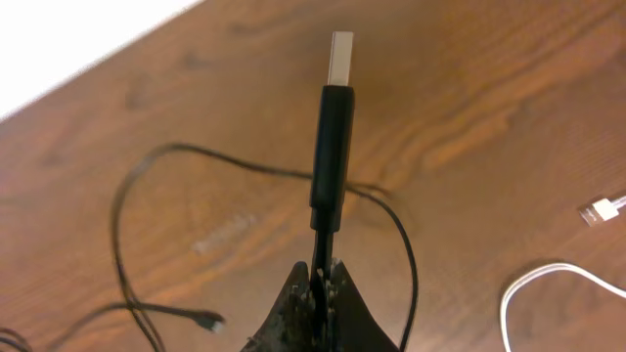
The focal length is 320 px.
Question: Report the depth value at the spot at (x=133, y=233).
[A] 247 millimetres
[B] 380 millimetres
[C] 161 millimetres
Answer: B

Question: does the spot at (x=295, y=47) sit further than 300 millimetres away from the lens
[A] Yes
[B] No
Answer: A

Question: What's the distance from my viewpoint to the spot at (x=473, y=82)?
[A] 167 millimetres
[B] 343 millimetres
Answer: B

